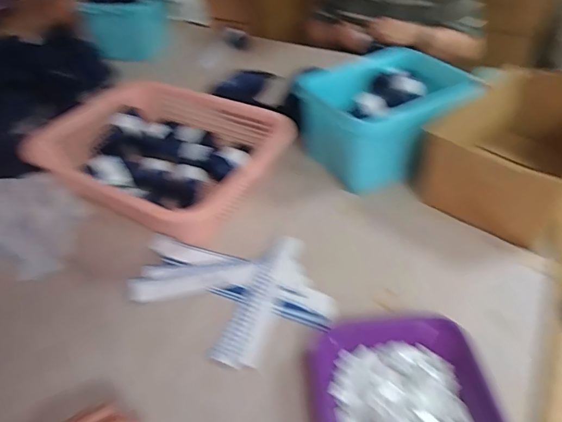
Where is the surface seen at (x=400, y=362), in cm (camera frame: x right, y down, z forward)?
(14.1, 17.9, 47.8)

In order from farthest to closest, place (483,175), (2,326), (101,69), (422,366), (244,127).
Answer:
(101,69) > (244,127) > (483,175) > (2,326) > (422,366)

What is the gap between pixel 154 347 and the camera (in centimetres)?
51.6

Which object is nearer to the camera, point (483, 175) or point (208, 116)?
point (483, 175)

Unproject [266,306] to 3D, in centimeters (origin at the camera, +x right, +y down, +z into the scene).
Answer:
(-2.1, 13.3, 56.0)

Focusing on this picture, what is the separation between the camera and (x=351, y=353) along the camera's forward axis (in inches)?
19.26

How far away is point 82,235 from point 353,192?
0.461 metres

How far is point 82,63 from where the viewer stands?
1.026 m

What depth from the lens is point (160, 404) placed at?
463 mm

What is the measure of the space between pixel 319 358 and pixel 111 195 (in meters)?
0.379

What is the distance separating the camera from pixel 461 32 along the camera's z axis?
127.9 centimetres

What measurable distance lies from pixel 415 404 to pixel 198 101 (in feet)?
2.062

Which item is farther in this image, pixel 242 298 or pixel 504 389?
pixel 242 298

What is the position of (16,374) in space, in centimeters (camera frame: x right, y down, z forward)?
(-32.1, 19.8, 49.2)

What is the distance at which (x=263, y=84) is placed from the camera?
3.608 ft

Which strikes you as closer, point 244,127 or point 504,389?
point 504,389

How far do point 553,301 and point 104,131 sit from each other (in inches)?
31.20

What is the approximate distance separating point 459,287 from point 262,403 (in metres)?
0.312

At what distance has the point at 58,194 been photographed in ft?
2.499

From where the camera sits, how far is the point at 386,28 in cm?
129.5

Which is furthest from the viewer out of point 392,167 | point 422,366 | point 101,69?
point 101,69

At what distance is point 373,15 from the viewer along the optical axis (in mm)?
1320

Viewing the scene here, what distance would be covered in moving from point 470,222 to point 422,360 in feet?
0.943
